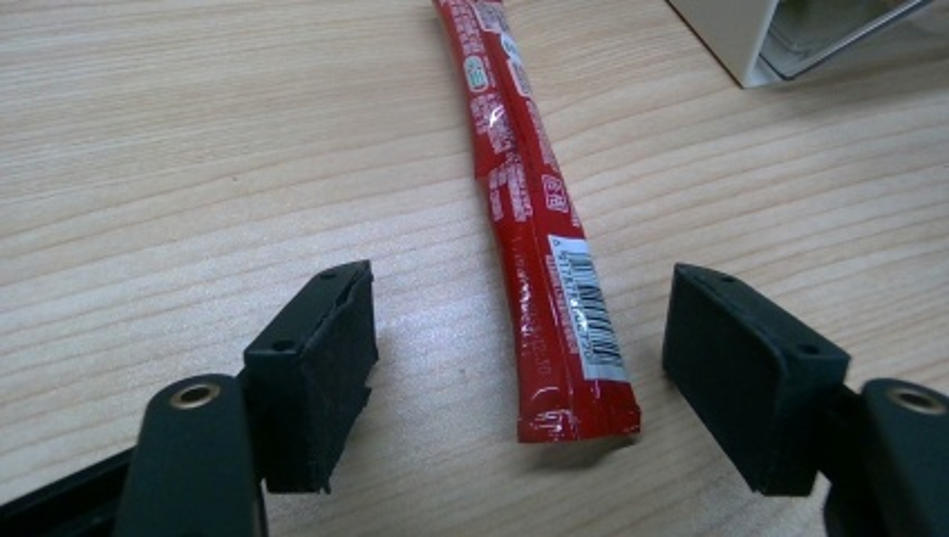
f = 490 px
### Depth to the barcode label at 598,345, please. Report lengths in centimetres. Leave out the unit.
9.7

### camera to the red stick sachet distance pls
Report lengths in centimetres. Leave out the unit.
9.2

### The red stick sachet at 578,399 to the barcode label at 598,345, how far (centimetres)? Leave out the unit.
1.2

